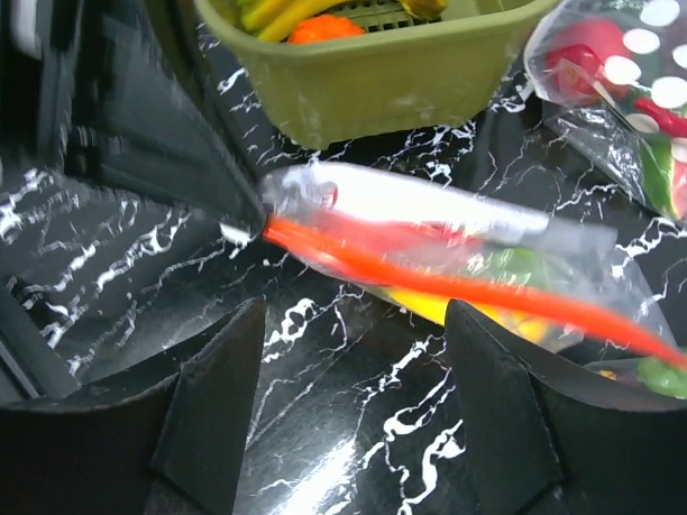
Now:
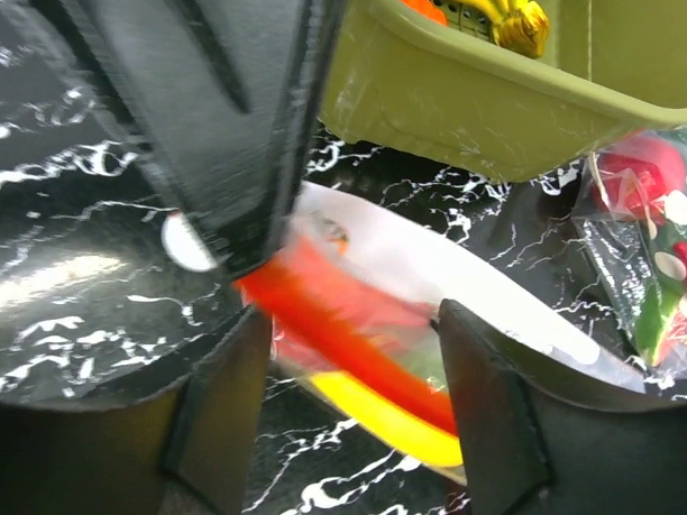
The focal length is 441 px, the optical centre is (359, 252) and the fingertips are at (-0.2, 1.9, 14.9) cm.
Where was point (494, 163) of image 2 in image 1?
[450, 109]
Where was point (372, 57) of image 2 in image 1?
[301, 87]
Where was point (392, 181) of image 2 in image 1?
[370, 163]
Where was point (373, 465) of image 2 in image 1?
[434, 389]
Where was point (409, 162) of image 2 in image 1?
[380, 141]
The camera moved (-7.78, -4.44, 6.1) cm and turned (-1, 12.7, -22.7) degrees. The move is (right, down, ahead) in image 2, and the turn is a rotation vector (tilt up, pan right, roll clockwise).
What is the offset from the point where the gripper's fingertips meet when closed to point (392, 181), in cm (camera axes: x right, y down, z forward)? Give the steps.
Same point in image 1: (370, 163)
Lens distortion: small
With the camera's turn undone = (370, 163) rotated by (1, -12.7, 22.7) degrees = (310, 146)
Shift in x = 310 - 392 = -82 px
Pixels from centre = 310 - 359 = -49 px
Depth = (focal length × move right - pixels from centre × move ahead) / shift = (441 × (-7.78) - (-49) × 6.1) / (-82) = (-3430.98 - (-298.9)) / (-82) = -3132.08 / (-82) = 38.2 cm
Right of the camera = (x - centre x) × depth / focal length = (392 - 359) × 38.2 / 441 = 2.9 cm
Down from the camera = (y - centre y) × depth / focal length = (181 - 252) × 38.2 / 441 = -6.2 cm
From the fingertips = (right, down, depth) - fingertips = (2.9, -6.2, 38.2) - (-0.2, 1.9, 14.9) = (3.1, -8.1, 23.3) cm
If I closed now, would that point be between the fingertips? no
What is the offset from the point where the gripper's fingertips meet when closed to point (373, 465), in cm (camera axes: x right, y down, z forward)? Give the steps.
Same point in image 1: (434, 389)
Lens distortion: small
With the camera's turn undone = (434, 389) rotated by (1, -12.7, 22.7) degrees = (281, 380)
Shift in x = 281 - 373 = -92 px
Pixels from centre = 281 - 359 = -78 px
Depth = (focal length × move right - pixels from centre × move ahead) / shift = (441 × (-7.78) - (-78) × 6.1) / (-92) = (-3430.98 - (-475.8)) / (-92) = -2955.18 / (-92) = 32.1 cm
Right of the camera = (x - centre x) × depth / focal length = (373 - 359) × 32.1 / 441 = 1.0 cm
Down from the camera = (y - centre y) × depth / focal length = (465 - 252) × 32.1 / 441 = 15.5 cm
From the fingertips = (right, down, depth) - fingertips = (1.0, 15.5, 32.1) - (-0.2, 1.9, 14.9) = (1.2, 13.6, 17.2) cm
If I closed now, would that point be between the fingertips? no
